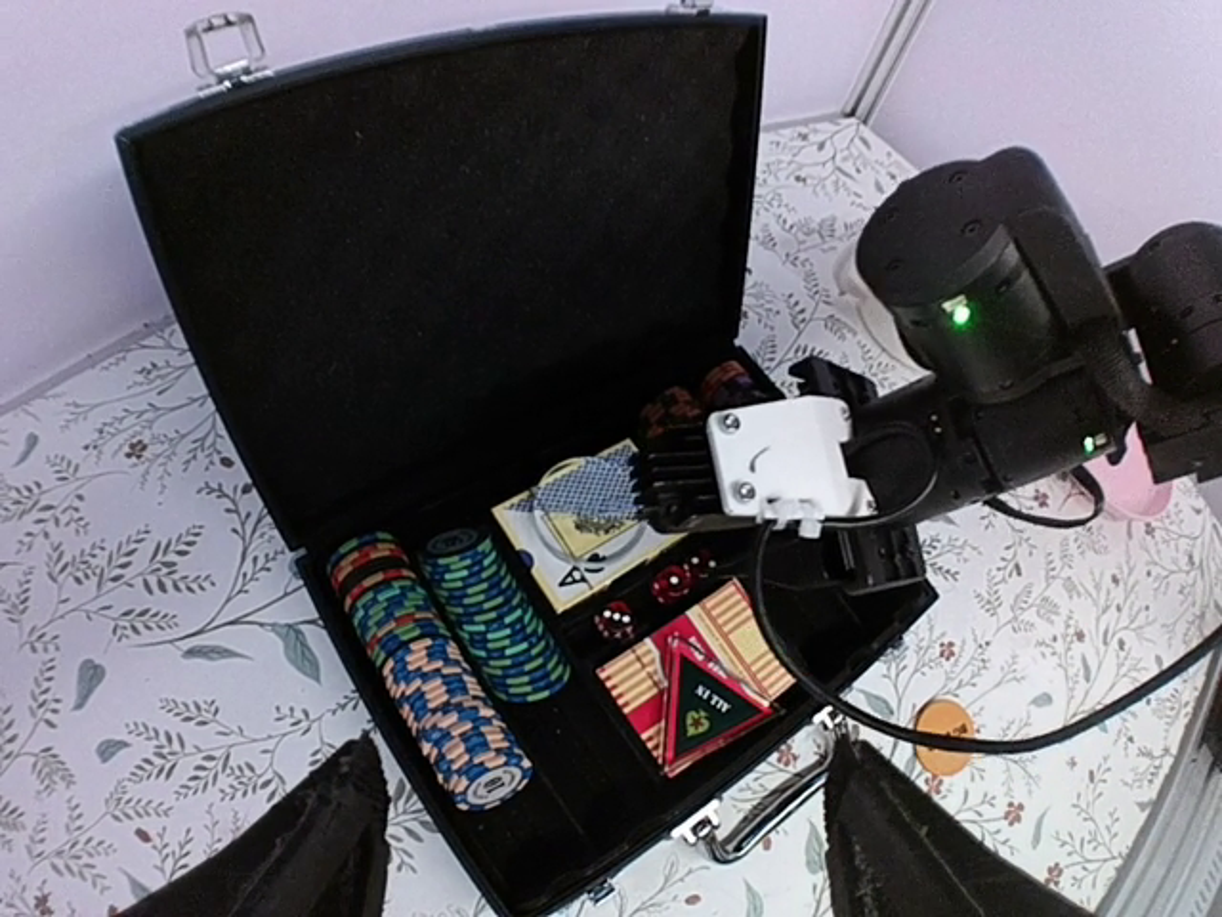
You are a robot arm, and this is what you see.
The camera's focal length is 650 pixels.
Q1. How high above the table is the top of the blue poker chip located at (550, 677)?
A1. It reaches 1.5 inches.

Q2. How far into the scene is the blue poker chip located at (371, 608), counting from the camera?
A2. It's roughly 10.9 inches from the lens.

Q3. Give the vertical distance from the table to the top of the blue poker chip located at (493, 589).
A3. Its top is 1.5 inches up.

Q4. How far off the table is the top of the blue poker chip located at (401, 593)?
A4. It reaches 1.8 inches.

